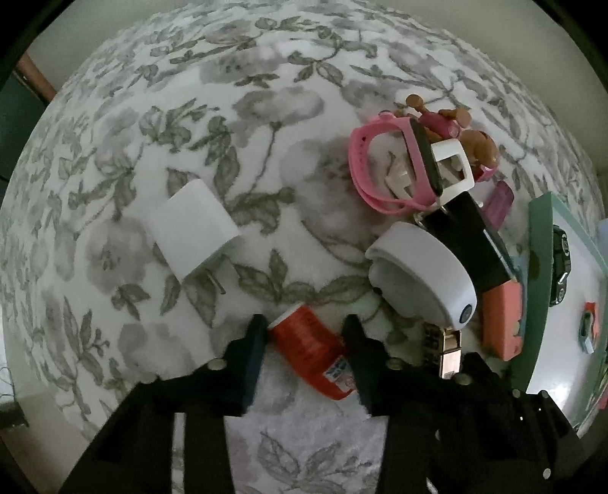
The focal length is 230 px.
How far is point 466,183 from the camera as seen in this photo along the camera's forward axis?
11.0 cm

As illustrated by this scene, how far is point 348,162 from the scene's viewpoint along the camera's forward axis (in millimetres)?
134

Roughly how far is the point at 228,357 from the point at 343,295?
0.222 ft

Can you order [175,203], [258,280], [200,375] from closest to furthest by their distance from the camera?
1. [200,375]
2. [175,203]
3. [258,280]

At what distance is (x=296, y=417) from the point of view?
0.115 metres

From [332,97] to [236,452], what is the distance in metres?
0.257

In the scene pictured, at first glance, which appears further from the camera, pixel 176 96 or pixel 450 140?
pixel 176 96

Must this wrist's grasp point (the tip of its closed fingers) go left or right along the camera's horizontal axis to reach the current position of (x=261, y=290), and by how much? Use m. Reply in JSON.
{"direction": "left", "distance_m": 0.022}

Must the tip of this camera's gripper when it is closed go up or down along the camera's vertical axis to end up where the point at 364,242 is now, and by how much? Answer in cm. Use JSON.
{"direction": "up", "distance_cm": 4.5}

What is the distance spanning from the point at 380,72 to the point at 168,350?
0.877ft

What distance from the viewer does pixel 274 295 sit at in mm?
124

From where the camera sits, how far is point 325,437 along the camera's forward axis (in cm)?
11.2

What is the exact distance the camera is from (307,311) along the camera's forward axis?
0.118 metres

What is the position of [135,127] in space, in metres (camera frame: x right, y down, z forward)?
(-0.147, -0.118, 0.140)

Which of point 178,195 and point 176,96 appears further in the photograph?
point 176,96

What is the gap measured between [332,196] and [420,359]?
0.365 ft

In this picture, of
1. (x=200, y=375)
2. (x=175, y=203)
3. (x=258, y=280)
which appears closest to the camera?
(x=200, y=375)

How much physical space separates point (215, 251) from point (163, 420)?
7.6cm

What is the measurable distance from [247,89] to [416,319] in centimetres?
20.3

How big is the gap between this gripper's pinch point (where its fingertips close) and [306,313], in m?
0.016

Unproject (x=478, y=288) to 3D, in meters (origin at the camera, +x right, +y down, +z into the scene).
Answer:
(0.091, 0.014, 0.096)

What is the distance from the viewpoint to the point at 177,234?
0.103 m

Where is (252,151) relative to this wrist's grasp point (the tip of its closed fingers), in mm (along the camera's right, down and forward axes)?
(-32, -105, 5)

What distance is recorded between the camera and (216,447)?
0.047 meters

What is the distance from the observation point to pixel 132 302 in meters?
0.123

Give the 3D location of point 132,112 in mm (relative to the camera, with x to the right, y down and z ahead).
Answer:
(-162, -141, 143)

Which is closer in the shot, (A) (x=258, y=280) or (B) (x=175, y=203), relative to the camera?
(B) (x=175, y=203)
